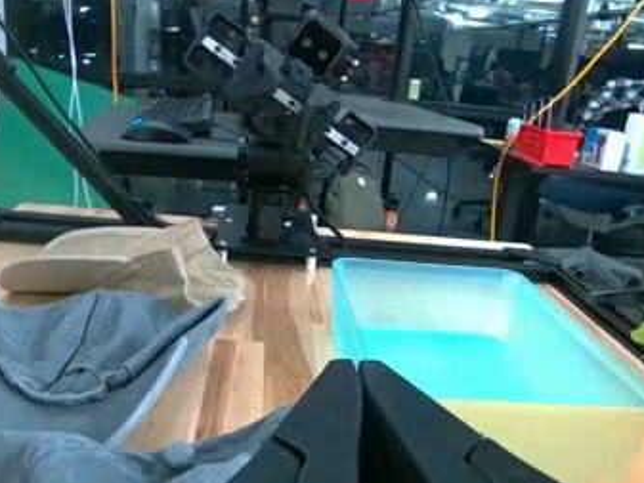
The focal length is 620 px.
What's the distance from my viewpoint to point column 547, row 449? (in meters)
About 0.358 metres.
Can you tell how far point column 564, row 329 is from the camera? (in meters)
It's roughly 0.486 metres from the lens.
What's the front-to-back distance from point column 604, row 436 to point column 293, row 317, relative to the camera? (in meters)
0.237 metres.
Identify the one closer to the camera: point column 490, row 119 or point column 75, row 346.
The closer one is point column 75, row 346.
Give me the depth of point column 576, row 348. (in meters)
Around 0.465 metres.
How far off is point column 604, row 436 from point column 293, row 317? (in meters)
Roughly 0.307 metres.
